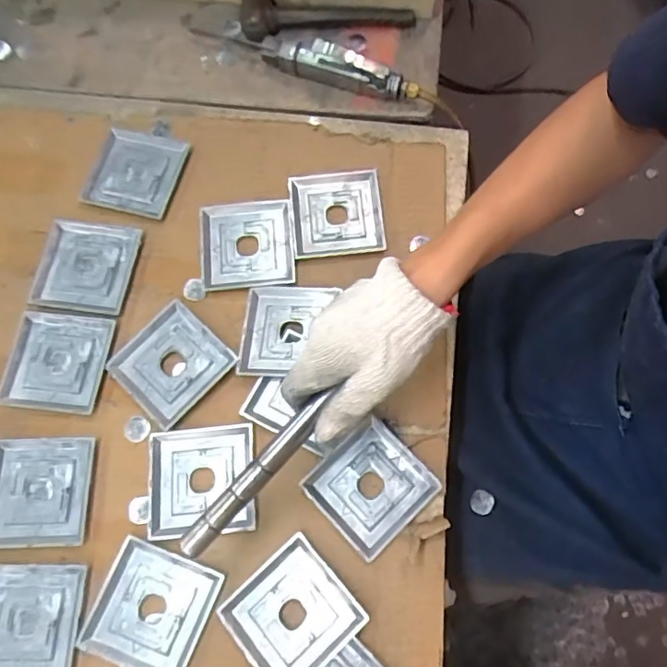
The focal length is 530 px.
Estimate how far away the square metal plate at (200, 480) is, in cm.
46.4
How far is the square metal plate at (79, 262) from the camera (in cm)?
52.3
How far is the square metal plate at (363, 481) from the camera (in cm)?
46.6
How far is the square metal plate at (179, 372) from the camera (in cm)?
49.1
